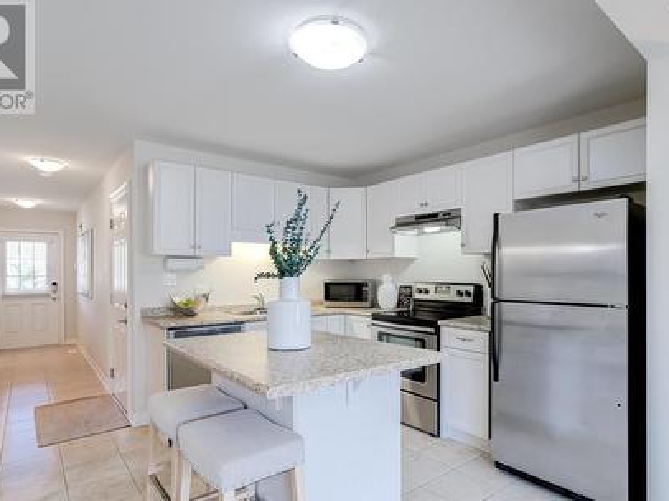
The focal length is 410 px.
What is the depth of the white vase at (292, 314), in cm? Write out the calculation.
Opposite edges: (288, 277), (290, 350)
Real size ≈ 33.0 cm
Apparent size = √((290 - 288)² + (350 - 277)²) = 73 px
Depth = focal length × real size / apparent size = 410 × 33.0 / 73 = 185.3 cm
